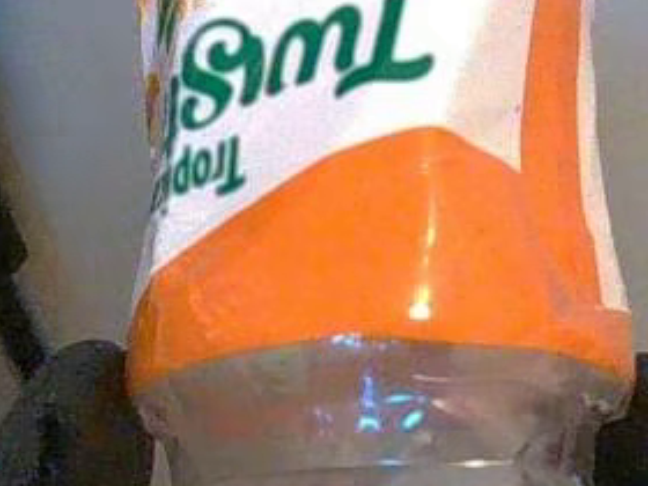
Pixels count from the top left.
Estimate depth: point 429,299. 2.8 inches.
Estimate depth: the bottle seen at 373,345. 2.8 inches.
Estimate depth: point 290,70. 3.3 inches.
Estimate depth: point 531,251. 3.0 inches.
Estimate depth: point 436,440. 2.8 inches.
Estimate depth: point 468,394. 2.8 inches.
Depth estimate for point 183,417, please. 3.1 inches.
